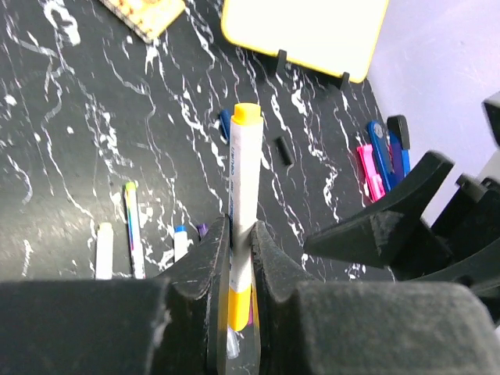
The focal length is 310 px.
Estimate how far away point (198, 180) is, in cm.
34.3
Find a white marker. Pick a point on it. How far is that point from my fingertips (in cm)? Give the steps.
Where the fingertips would meet: pixel (240, 228), depth ≈ 14.9 cm
White marker: pixel (247, 123), depth ≈ 11.6 cm
Forward = object depth - fingertip depth = 11.6 - 14.9 = -3.3 cm
Right of the fingertips ≈ 0.3 cm
Down from the fingertips ≈ -4.4 cm
Total distance = √(forward² + right² + down²) = √((-3.3)² + 0.3² + (-4.4)²) = 5.5 cm
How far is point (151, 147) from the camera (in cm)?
31.9
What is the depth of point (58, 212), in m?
0.26
